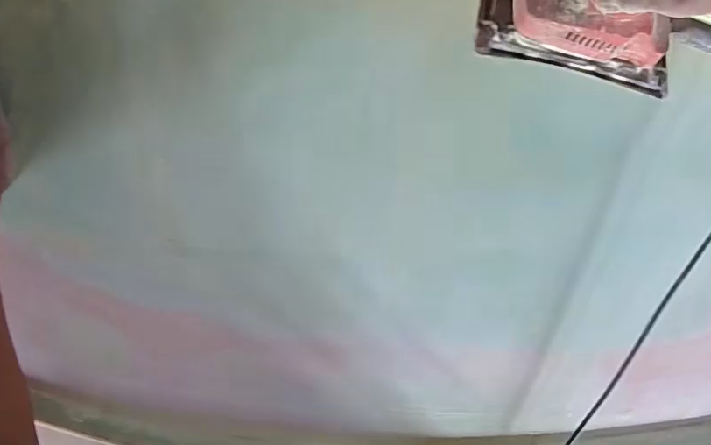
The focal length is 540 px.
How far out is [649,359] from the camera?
52.9 cm

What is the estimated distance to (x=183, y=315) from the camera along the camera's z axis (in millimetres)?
504

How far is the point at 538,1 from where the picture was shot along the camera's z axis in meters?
0.361

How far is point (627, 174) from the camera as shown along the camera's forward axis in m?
0.476
